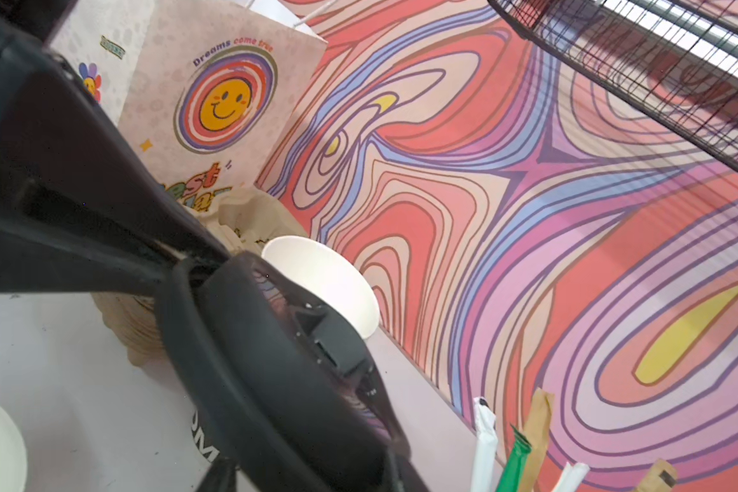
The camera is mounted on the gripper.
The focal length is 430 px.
Prompt: Given the white printed bag at (192, 74), is the black lid at (264, 357) down or up from it in the picture?
Response: Down

Prompt: which way from the white printed bag at (192, 74) are the jaws in the image, right or left?
Response: Right

Prompt: The white printed bag at (192, 74) doesn't move, so does the black lid at (264, 357) have to travel farther from the camera or closer to the camera to get to it?
Response: Farther

